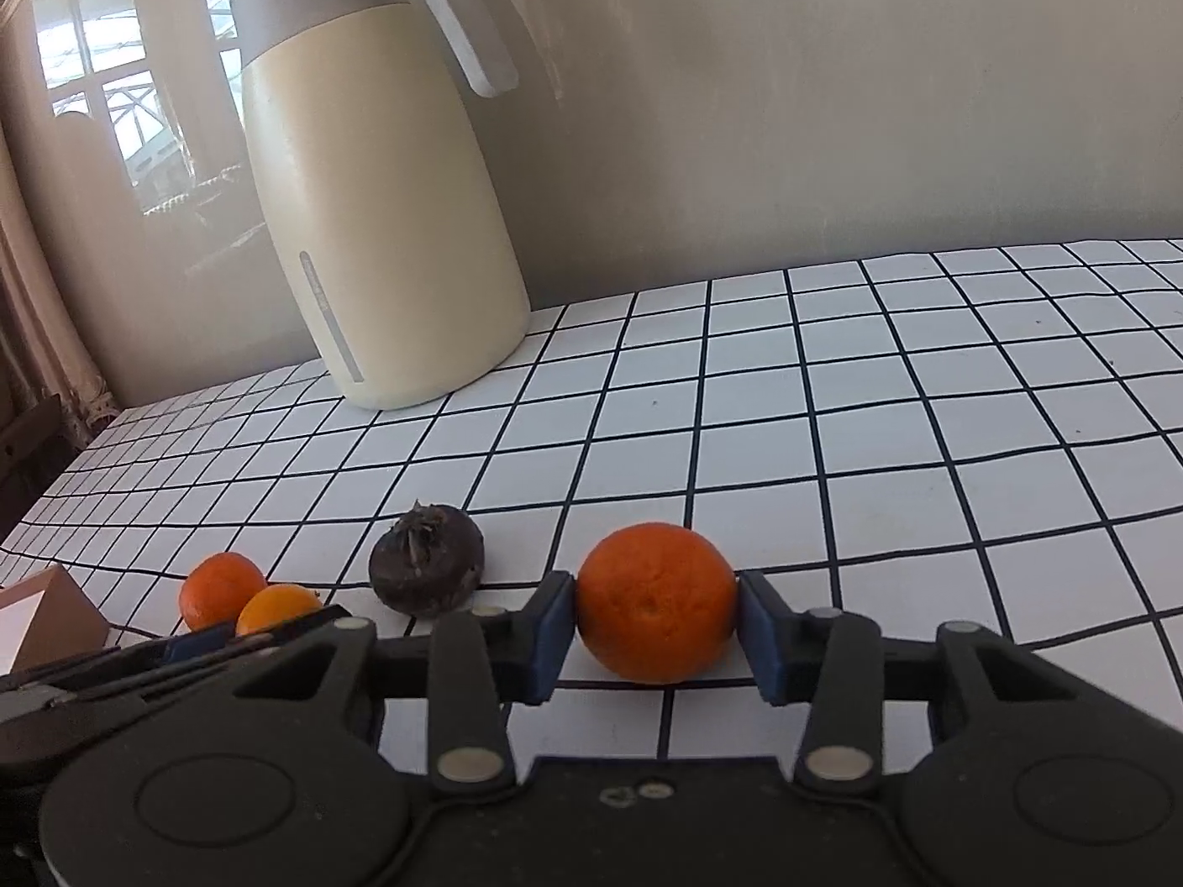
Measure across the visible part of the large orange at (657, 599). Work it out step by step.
True size: about 3.7 cm
Edge pixels: (657, 522), (657, 685)
Size in the image = 685 - 522 = 163 px
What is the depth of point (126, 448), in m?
0.434
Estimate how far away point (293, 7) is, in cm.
21.9
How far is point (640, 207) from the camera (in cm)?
39.5
